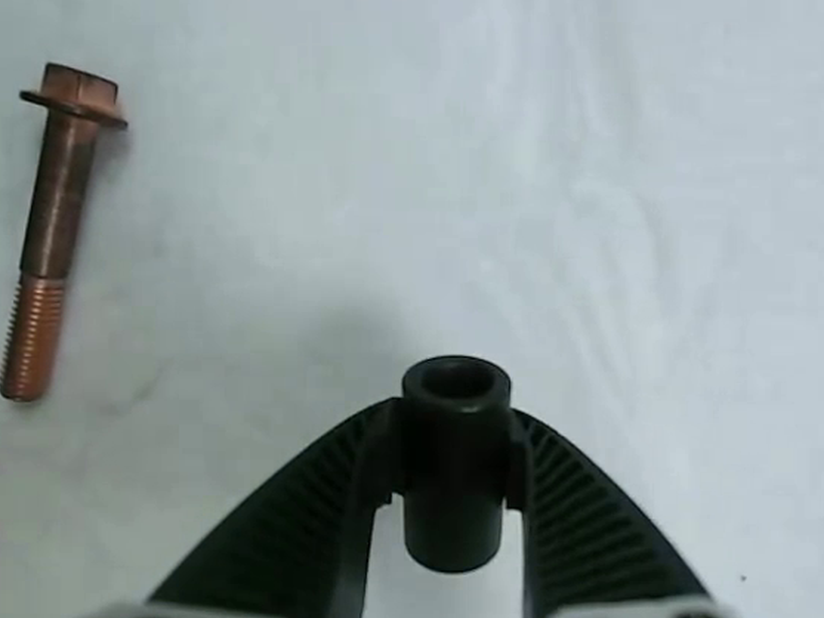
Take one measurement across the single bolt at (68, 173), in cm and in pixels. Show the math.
True size ~ 6.6 cm
Opposite edges: (54, 368), (77, 69)
Size in the image = sqrt((77 - 54)**2 + (368 - 69)**2) = 300 px
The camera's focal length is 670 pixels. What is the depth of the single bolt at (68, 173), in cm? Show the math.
Depth = focal length * true size / size in the image = 670 * 6.6 / 300 = 14.7 cm
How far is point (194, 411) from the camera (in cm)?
15.5
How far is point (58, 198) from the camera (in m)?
0.142
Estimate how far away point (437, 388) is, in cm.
12.6
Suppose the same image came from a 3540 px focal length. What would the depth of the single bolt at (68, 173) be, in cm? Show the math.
Depth = focal length * true size / size in the image = 3540 * 6.6 / 300 = 77.9 cm
